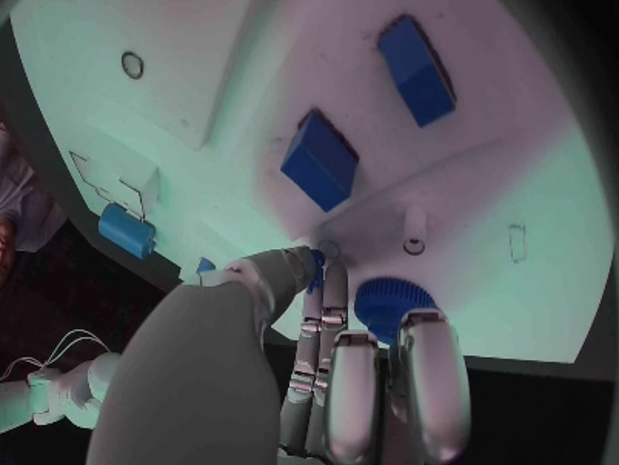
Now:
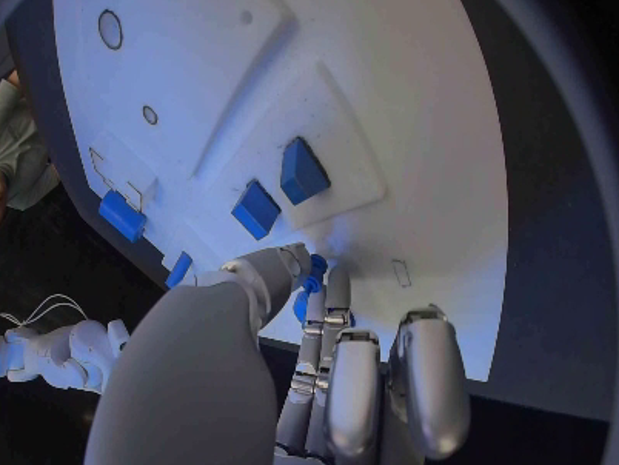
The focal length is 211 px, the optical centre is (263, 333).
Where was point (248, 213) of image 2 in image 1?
[318, 162]
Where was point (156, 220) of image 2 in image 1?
[165, 228]
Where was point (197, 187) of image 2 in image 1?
[213, 161]
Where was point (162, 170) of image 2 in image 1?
[162, 153]
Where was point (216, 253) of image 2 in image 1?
[245, 252]
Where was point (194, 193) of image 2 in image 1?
[210, 172]
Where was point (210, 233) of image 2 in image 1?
[236, 226]
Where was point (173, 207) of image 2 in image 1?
[183, 203]
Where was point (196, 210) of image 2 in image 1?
[214, 197]
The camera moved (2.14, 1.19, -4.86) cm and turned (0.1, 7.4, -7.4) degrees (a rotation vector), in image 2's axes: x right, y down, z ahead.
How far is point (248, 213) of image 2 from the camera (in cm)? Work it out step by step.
In image 1: (318, 162)
Lens distortion: too large to triangulate
Estimated depth: about 10.4 cm
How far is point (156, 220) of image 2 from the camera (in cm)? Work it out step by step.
In image 1: (165, 228)
Lens distortion: too large to triangulate
Estimated depth: about 23.3 cm
